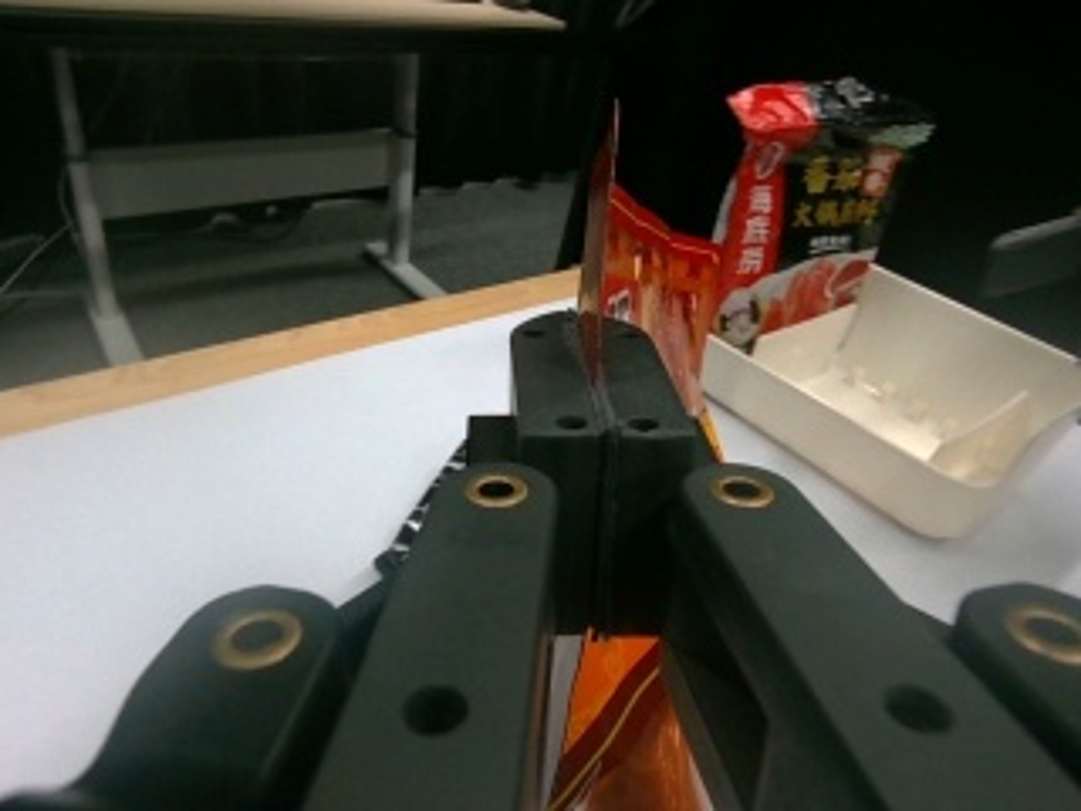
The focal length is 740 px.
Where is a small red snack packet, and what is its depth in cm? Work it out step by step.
Location: (832, 133)
Opposite edges: (813, 314), (832, 82)
Size in the image = √((832 - 813)² + (314 - 82)²) = 233 px
True size ≈ 15.5 cm
Depth = focal length · true size / size in the image = 740 · 15.5 / 233 = 49.2 cm
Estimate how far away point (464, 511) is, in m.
0.074
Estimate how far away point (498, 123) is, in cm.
259.5
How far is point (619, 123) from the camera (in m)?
1.579
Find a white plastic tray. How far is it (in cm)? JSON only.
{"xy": [923, 400], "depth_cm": 53.4}
